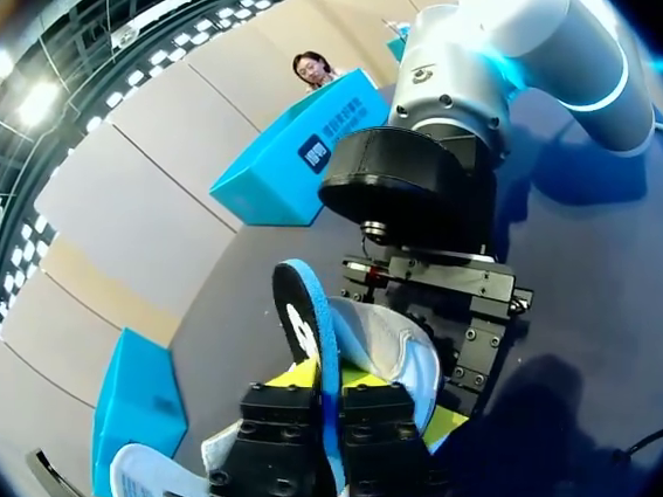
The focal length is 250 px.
Are the camera and the spot at pixel (256, 395) separated by more than 10 cm?
No.
Calculate the distance from the spot at pixel (423, 154) to the spot at pixel (256, 395). Measure in cm. Digits only.
11.0
Where along the depth axis is the spot at pixel (216, 85), counting from the camera (cm)? Digits only.
155.0
Range to the spot at pixel (257, 428) (cm)? Digits only.
6.4
Does the spot at pixel (386, 239) sit beyond the 6 cm mark from the camera?
Yes.
